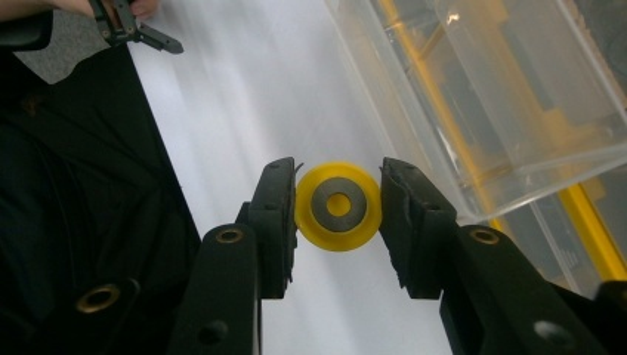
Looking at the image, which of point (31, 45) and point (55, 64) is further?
point (55, 64)

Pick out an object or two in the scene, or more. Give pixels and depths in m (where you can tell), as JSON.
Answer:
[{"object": "clear drawer", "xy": [518, 95]}, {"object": "yellow round wheel", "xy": [339, 206], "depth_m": 0.091}]

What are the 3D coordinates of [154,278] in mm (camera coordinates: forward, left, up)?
(439, 218, -140)

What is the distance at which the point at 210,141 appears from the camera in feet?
1.340

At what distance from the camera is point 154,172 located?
0.458 m

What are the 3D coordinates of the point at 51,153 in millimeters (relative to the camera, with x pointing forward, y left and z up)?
(435, 357, 33)

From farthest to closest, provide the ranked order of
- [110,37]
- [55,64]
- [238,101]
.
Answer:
[55,64]
[238,101]
[110,37]

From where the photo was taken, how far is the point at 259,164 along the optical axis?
0.406 meters

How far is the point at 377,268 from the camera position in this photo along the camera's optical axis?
0.393 metres

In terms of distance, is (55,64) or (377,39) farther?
(55,64)

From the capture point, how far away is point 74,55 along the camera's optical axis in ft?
3.519

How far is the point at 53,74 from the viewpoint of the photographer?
106.3cm

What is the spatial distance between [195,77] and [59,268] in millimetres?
290

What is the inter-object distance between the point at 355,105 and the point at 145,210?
32.3cm

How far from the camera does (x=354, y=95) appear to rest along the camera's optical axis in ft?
1.368

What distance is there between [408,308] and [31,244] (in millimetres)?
461

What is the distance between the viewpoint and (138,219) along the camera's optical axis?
44.4cm

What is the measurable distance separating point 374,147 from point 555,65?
0.221m
